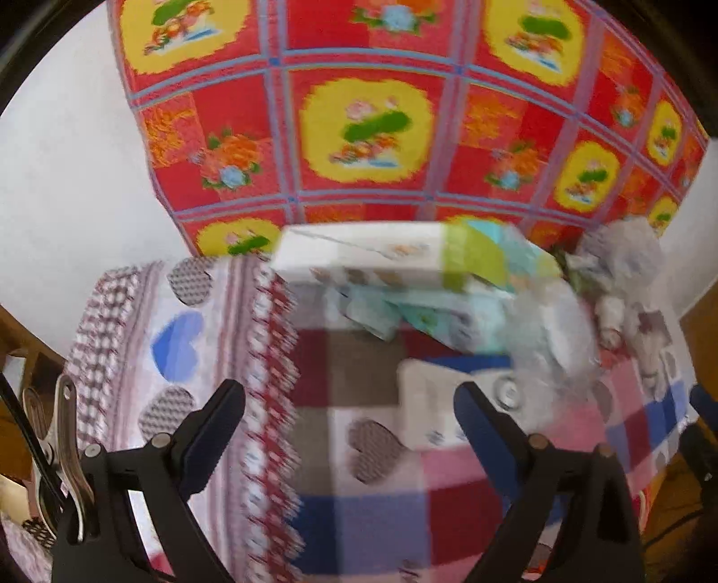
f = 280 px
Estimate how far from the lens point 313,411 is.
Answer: Roughly 23.1 cm
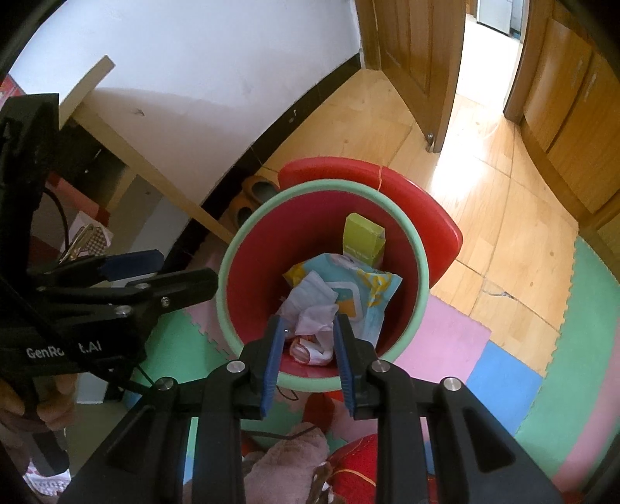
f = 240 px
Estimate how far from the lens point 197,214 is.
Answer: Roughly 41.8 cm
